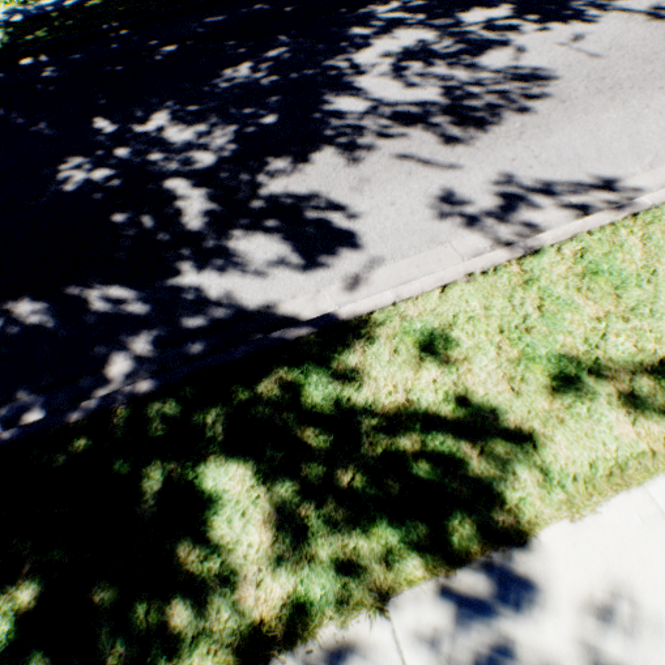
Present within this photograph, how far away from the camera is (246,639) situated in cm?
257

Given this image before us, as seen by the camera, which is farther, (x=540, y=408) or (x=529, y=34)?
(x=529, y=34)

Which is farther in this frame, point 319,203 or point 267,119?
point 267,119

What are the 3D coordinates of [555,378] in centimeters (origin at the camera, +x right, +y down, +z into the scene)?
(166, 33, 310)

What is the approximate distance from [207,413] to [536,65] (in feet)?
20.4

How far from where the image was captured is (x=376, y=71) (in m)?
6.07

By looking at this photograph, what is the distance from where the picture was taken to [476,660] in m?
2.37

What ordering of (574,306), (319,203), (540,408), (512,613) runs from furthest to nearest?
(319,203) → (574,306) → (540,408) → (512,613)

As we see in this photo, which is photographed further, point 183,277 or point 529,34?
point 529,34

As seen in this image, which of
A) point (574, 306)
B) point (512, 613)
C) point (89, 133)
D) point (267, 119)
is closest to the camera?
point (512, 613)

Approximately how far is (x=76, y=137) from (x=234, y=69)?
271 cm

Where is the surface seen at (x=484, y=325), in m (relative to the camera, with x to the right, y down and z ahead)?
(1.25, -0.07, 3.41)

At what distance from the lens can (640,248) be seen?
11.8ft

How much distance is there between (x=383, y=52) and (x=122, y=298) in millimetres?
5466

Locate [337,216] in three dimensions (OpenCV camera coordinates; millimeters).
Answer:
(59, -1291, 4510)

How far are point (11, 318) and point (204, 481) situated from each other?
118 inches

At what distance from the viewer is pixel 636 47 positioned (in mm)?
5447

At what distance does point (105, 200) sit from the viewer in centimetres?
525

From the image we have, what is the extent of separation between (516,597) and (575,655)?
0.35 m

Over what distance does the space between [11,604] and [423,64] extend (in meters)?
7.40

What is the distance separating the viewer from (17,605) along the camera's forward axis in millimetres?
2854

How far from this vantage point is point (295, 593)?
2651mm

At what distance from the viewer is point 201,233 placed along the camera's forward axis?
467 cm
